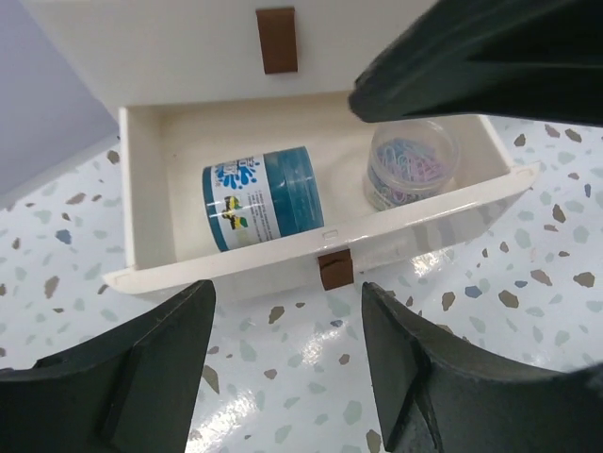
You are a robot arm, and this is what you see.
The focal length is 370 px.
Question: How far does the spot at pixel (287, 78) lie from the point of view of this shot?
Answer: Maybe 23.0 centimetres.

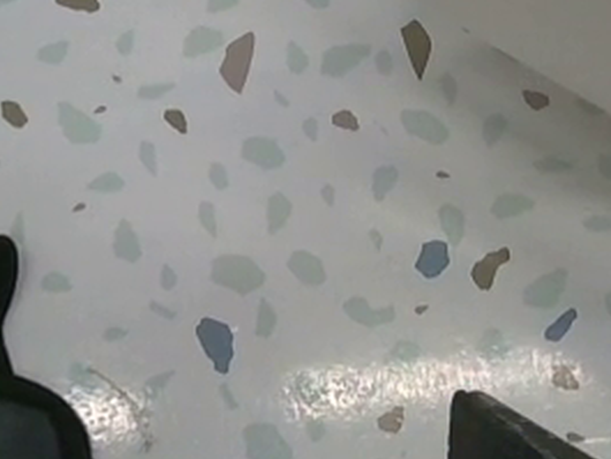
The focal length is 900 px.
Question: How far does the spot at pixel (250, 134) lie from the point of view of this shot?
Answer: Maybe 36.0 centimetres.

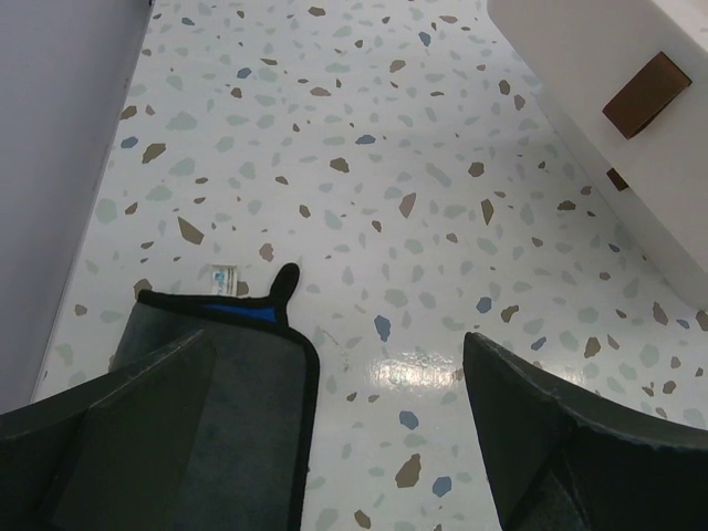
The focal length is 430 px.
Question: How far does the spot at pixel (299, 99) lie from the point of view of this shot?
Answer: Maybe 42.9 centimetres.

